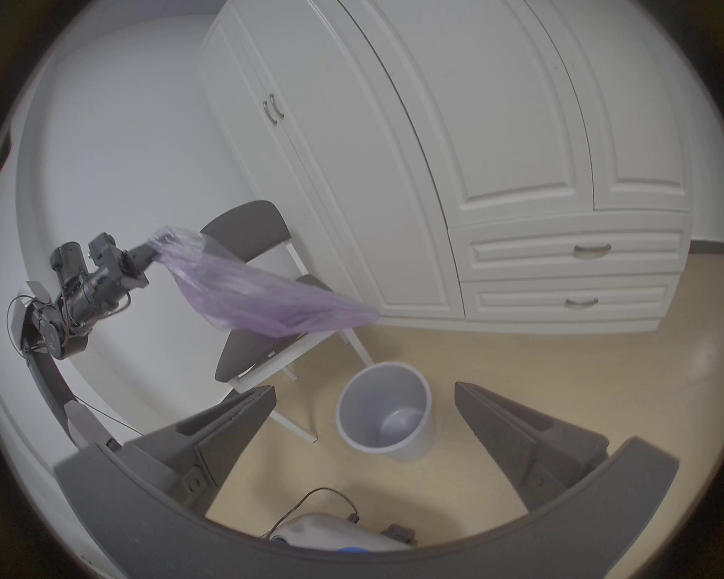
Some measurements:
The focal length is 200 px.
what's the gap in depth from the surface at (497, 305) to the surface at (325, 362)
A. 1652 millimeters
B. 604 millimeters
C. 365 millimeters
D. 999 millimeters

C. 365 millimeters

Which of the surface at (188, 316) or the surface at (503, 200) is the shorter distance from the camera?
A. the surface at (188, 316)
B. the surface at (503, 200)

B. the surface at (503, 200)

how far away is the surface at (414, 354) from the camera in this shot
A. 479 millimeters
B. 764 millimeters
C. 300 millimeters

B. 764 millimeters

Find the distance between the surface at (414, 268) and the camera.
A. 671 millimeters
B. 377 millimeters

A. 671 millimeters

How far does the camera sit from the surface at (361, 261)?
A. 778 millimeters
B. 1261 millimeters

A. 778 millimeters

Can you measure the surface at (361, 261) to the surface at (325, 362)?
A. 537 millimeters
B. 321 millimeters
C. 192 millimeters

A. 537 millimeters

